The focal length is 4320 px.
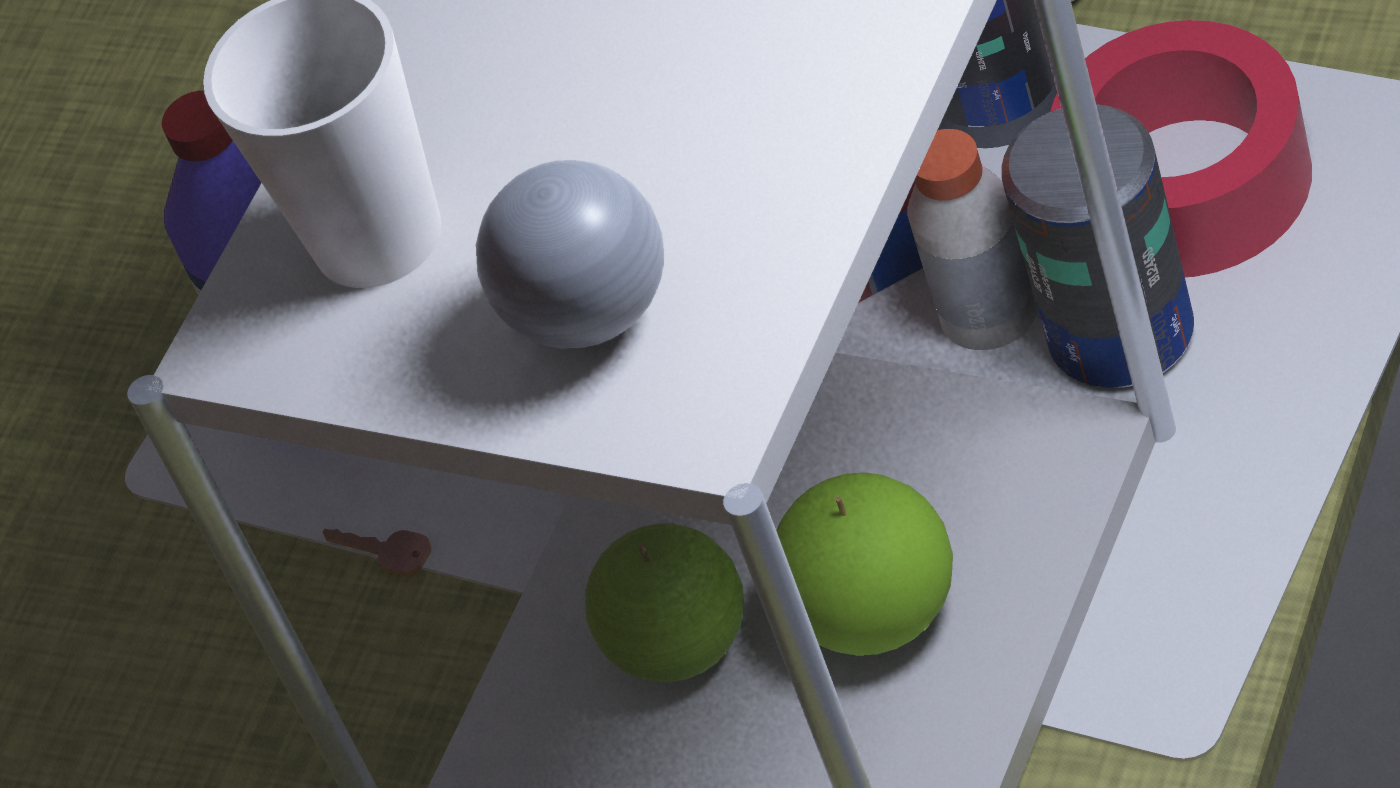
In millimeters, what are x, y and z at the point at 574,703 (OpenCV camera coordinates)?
(-54, 132, 1849)

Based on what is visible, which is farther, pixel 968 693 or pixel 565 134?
pixel 968 693

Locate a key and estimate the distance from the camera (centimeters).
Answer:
[389,551], 194.5 centimeters

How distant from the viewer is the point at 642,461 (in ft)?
4.94

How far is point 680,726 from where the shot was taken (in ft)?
6.00

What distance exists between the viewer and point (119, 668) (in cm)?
194.7

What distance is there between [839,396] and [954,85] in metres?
0.34

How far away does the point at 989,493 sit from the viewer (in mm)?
1867

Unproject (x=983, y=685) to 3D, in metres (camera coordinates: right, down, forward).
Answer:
(0.118, 0.122, 1.805)

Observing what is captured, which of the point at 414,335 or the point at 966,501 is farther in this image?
the point at 966,501

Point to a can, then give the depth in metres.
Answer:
(1074, 249), 1.833 metres

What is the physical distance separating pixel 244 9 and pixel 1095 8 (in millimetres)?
443

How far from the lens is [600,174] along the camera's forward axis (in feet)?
4.96

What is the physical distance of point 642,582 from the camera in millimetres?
1803

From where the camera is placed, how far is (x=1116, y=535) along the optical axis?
185.7 cm

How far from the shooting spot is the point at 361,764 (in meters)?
1.77

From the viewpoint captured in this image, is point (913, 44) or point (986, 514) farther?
point (986, 514)

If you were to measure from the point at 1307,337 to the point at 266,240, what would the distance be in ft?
1.70

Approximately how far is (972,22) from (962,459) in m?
0.32
